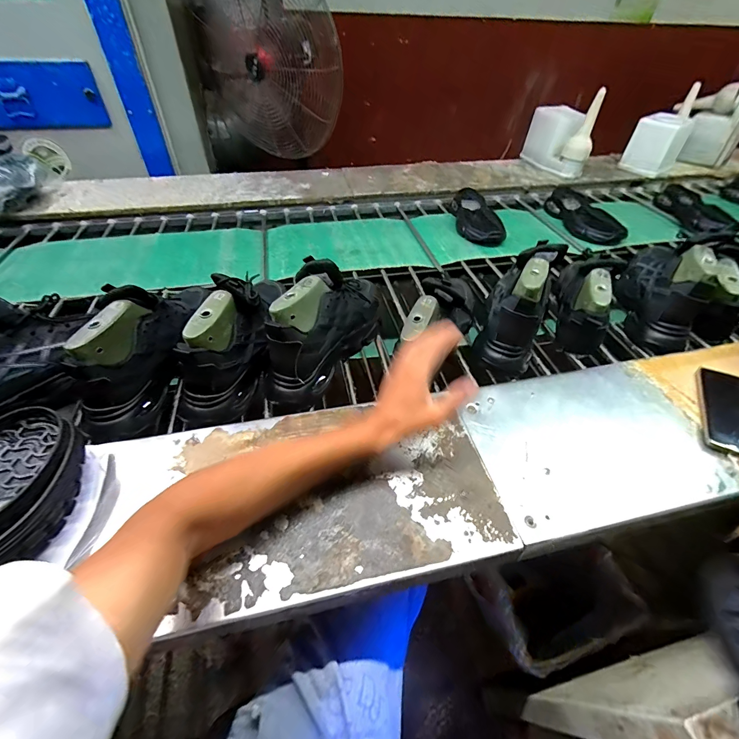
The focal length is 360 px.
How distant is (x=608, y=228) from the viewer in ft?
3.353

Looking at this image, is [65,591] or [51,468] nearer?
[65,591]

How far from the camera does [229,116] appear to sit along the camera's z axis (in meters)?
1.596

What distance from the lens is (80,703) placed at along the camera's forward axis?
0.535ft

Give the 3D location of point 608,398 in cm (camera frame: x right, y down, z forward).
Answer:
(37.1, 4.5, 56.0)

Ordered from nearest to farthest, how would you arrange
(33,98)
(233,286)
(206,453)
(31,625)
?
(31,625) < (206,453) < (233,286) < (33,98)

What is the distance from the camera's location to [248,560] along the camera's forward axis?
15.19 inches

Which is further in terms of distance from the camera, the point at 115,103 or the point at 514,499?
the point at 115,103

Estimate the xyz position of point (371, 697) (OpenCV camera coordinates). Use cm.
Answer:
(0.2, 38.0, 41.6)

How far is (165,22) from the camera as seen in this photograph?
42.42 inches

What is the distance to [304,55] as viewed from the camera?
110.4 cm

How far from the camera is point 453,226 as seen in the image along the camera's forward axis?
1053mm

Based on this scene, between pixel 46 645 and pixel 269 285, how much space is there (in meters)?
0.613

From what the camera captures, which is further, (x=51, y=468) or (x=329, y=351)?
(x=329, y=351)

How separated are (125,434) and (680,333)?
3.115 ft

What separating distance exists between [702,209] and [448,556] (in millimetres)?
1365

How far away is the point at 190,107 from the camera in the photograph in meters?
1.275

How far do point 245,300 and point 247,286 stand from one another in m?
0.020

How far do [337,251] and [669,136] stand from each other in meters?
1.235

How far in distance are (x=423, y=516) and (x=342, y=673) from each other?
0.671ft

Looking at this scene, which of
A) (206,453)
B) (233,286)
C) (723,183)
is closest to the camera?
(206,453)

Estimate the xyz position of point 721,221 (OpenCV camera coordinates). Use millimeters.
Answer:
(1027, -431, 1050)

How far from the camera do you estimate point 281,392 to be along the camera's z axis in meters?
0.554
